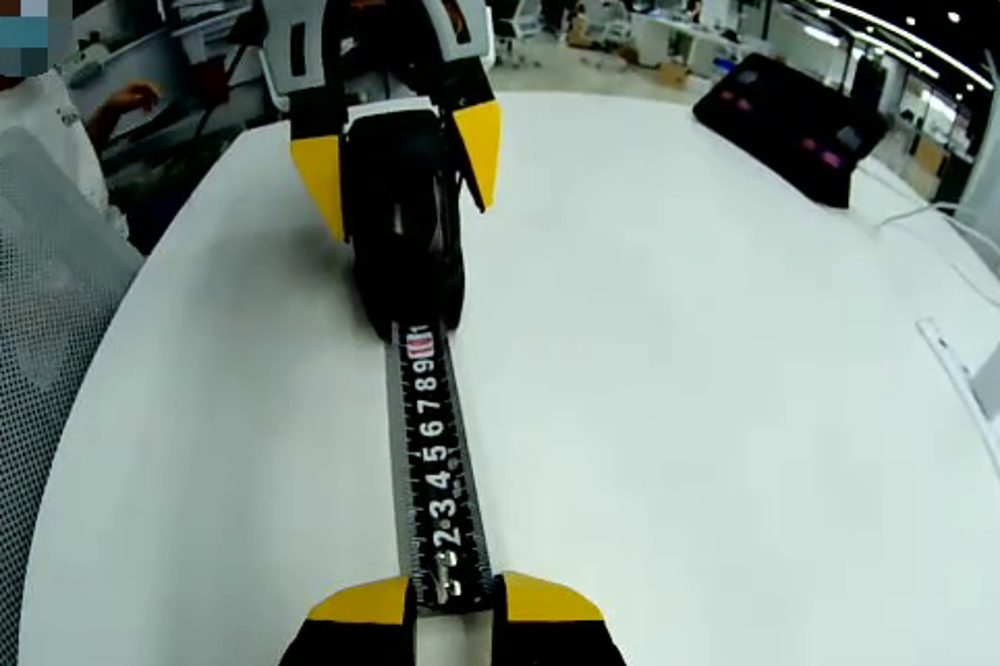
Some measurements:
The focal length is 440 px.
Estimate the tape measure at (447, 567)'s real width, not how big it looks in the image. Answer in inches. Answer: I'd put it at 1.0 in.
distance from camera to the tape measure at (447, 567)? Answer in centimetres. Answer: It's about 11.7 cm away.
